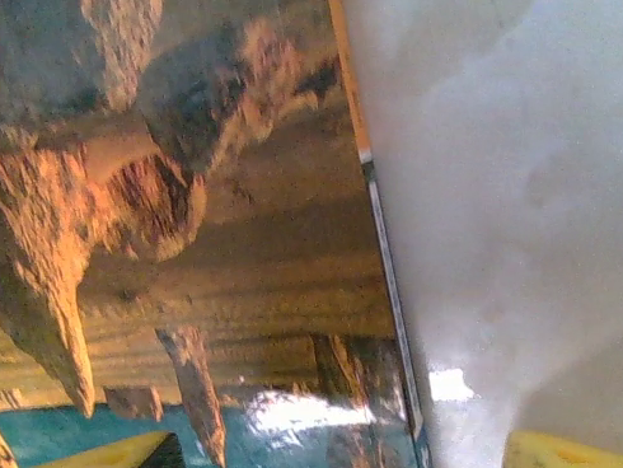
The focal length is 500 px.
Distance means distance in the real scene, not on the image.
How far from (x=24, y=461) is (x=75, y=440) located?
20 mm

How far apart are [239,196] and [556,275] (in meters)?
0.058

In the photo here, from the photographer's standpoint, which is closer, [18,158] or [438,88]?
[438,88]

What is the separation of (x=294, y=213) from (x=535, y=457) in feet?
0.189

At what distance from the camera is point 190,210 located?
0.099 metres

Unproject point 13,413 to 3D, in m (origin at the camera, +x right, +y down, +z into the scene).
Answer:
(-0.078, 0.047, 0.131)

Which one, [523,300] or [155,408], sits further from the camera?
[155,408]

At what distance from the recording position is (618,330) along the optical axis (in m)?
0.079

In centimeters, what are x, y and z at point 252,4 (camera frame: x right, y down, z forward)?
(-1.0, -3.8, 8.6)

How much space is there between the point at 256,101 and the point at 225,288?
1.44 inches

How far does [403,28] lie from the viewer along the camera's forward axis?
0.083 metres

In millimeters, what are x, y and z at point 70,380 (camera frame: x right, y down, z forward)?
(-58, 36, 122)

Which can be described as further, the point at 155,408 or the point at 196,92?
the point at 155,408

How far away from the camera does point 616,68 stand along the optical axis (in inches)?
2.82

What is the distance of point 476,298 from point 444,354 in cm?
1.3

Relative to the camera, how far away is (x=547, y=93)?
7.6cm

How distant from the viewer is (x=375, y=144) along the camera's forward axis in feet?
0.292

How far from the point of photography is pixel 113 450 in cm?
8.2

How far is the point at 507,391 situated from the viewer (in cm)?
8.9

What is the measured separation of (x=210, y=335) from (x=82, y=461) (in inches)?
1.36

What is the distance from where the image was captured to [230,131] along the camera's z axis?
0.092 meters
